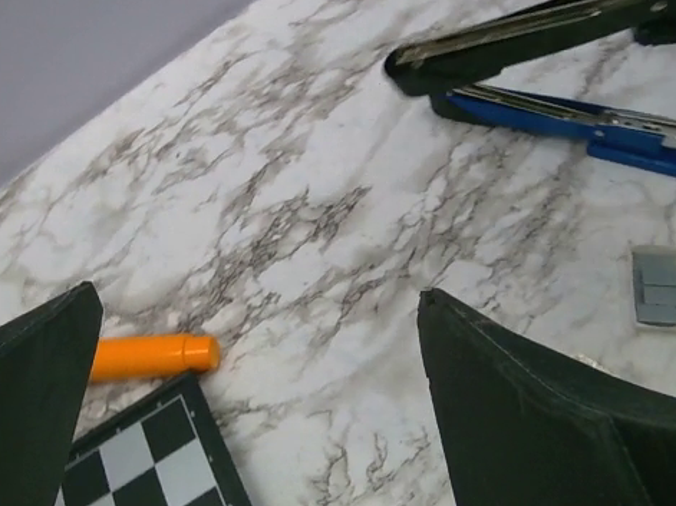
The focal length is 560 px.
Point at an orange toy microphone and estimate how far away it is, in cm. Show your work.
Location: (157, 354)
Edges: (152, 336), (156, 376)
Apparent size = √((156 - 152)² + (376 - 336)²) = 40 px
Real size ≈ 3.1 cm
Distance from the camera = focal length · real size / apparent size = 560 · 3.1 / 40 = 43.4 cm
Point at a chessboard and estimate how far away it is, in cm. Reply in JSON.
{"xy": [151, 495], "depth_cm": 37.9}
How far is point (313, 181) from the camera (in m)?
0.51
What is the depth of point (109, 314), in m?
0.50
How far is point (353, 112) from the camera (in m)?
0.54
